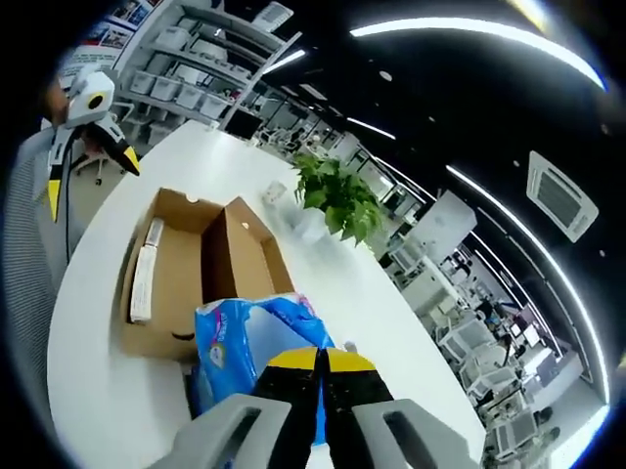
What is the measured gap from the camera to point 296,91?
496.8 cm

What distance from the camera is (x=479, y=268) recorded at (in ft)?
16.670

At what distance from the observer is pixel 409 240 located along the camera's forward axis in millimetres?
3300

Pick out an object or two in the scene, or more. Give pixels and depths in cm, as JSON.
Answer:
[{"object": "blue soft pack", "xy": [249, 357], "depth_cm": 10.4}]

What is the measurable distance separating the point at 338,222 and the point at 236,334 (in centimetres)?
57.1

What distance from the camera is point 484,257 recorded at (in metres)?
4.971

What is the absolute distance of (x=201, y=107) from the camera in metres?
1.488

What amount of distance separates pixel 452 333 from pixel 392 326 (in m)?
1.840

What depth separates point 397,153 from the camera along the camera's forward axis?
522.5 cm

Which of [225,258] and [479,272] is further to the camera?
[479,272]

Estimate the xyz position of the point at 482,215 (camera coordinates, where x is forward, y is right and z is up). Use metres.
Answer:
(4.223, 4.231, 0.960)

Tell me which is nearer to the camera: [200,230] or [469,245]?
[200,230]

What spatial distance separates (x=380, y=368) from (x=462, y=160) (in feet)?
14.372

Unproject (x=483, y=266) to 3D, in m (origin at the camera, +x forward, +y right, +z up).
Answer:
(4.998, 4.991, -0.457)

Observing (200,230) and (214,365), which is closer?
(214,365)

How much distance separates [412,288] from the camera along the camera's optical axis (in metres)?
2.942

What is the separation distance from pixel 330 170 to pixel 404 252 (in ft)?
9.881

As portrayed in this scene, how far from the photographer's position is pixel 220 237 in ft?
1.153
